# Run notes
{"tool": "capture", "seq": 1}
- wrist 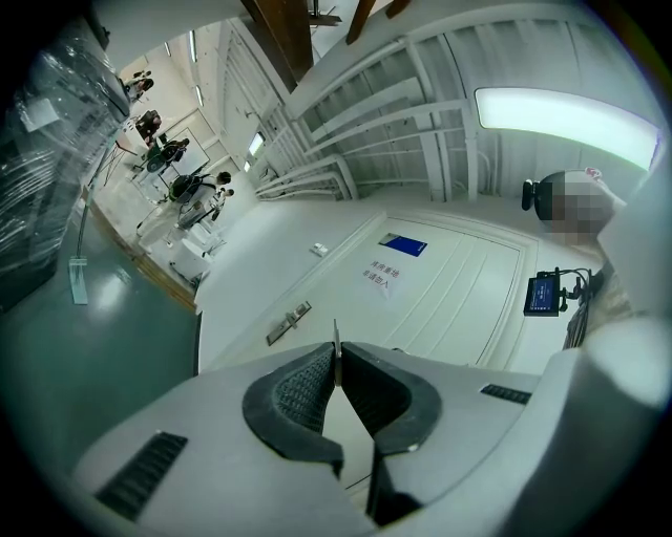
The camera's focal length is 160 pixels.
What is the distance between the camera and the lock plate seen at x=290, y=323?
85.9cm.
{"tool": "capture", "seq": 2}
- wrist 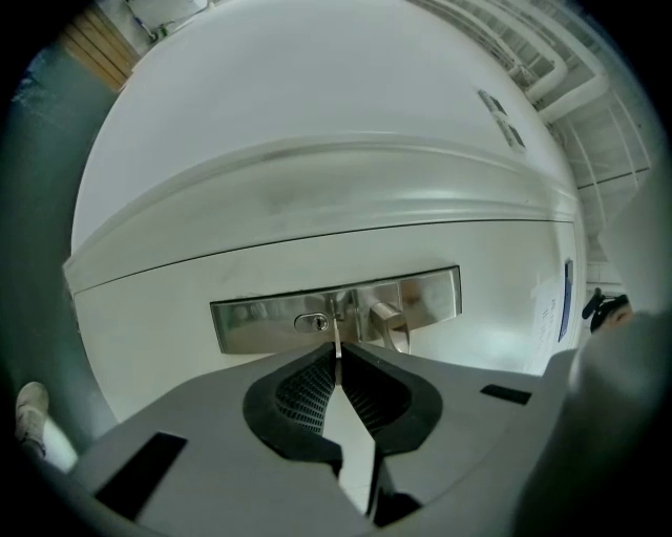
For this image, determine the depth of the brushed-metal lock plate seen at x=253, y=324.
16.5cm.
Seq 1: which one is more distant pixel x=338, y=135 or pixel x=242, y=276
Pixel x=242, y=276.
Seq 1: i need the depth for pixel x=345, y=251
109.7cm.
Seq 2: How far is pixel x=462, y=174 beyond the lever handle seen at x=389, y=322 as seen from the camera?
4.4cm.
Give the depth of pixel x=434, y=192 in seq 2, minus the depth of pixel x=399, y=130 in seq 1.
-86.9cm.
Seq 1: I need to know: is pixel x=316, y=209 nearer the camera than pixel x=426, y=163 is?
No.
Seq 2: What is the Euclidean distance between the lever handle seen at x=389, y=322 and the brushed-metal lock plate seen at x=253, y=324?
14.5cm.
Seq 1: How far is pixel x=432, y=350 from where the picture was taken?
48.5cm.
